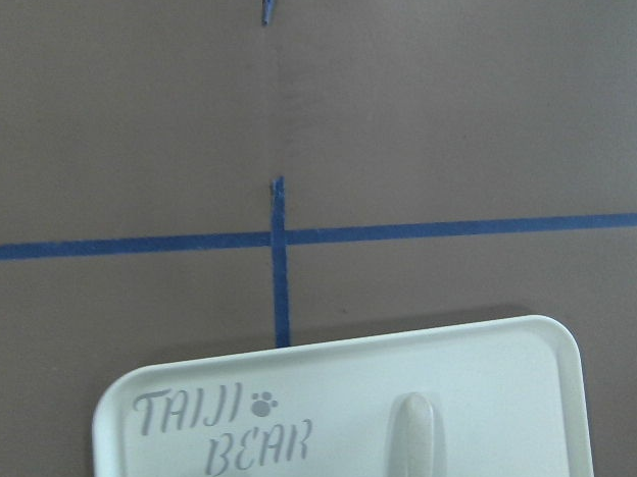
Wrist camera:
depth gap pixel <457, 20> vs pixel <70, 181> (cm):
5.2
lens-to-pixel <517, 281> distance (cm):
33.1
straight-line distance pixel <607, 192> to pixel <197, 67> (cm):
30.3
